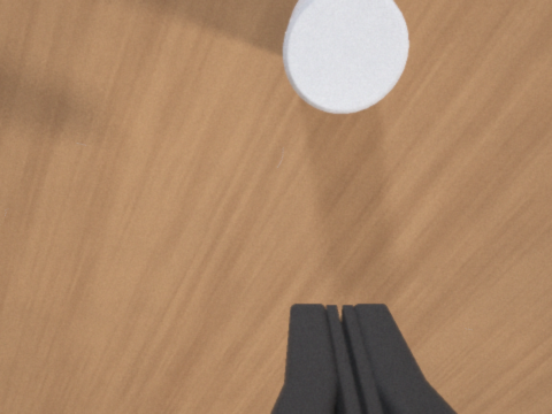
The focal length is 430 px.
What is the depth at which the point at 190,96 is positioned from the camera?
0.139 meters

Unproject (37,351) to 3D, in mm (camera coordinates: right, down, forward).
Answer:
(-112, 68, 199)

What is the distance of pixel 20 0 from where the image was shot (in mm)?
128

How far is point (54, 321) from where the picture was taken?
189mm

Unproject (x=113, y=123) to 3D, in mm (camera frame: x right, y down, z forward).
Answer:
(-55, -28, 145)

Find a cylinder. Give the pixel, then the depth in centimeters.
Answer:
[345,52], 8.4 centimeters

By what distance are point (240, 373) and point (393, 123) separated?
130 mm

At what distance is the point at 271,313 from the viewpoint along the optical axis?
180mm

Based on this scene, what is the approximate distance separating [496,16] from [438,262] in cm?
8.5

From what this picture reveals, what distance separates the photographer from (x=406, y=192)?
151mm

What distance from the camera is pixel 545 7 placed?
0.123 metres

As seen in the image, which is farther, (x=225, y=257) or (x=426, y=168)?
(x=225, y=257)

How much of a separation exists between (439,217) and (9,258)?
0.170 meters

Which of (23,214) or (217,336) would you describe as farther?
(217,336)

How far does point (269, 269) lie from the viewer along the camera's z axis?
170mm

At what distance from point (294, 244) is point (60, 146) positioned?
92mm

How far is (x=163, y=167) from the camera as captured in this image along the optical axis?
152mm

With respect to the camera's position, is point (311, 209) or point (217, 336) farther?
point (217, 336)
